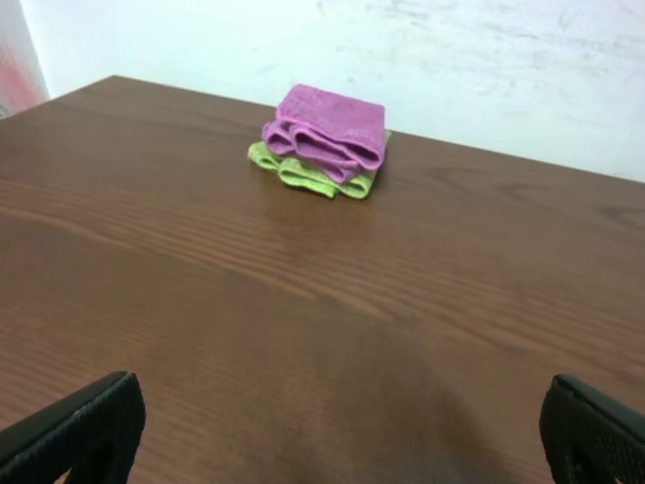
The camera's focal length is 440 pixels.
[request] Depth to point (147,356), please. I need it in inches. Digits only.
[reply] 11.3
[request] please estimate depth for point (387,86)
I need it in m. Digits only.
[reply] 0.620
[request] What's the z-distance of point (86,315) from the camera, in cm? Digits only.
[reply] 31.1
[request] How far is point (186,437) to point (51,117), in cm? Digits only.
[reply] 48.9
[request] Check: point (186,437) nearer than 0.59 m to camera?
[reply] Yes
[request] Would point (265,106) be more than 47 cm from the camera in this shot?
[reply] Yes
